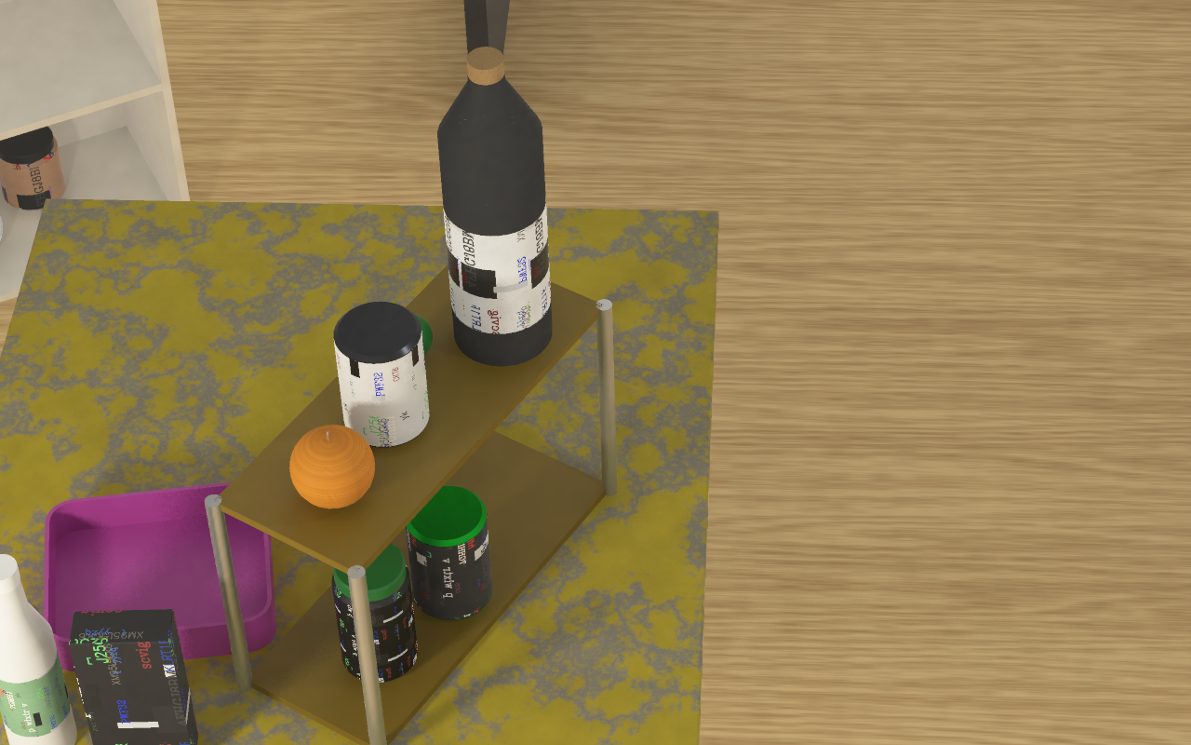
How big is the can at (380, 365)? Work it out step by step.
Actual span ~ 12.6 cm
Edges: (373, 301), (391, 446)
Span in the image = sqrt((391 - 373)**2 + (446 - 301)**2) = 146 px
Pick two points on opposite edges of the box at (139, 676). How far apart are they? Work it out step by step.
Actual span ~ 9.1 cm
Edges: (80, 689), (184, 668)
Span in the image = sqrt((184 - 80)**2 + (689 - 668)**2) = 106 px
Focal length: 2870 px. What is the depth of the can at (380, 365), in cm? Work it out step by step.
Distance = focal length * actual span / span in the image = 2870 * 12.6 / 146 = 247.7 cm
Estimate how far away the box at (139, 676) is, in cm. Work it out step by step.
Distance = focal length * actual span / span in the image = 2870 * 9.1 / 106 = 246.4 cm
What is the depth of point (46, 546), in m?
2.668
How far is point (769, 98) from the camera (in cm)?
417.2
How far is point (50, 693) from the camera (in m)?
2.487
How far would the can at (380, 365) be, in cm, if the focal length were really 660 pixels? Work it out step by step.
Distance = focal length * actual span / span in the image = 660 * 12.6 / 146 = 57.0 cm
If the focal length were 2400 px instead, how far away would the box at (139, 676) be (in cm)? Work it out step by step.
Distance = focal length * actual span / span in the image = 2400 * 9.1 / 106 = 206.0 cm
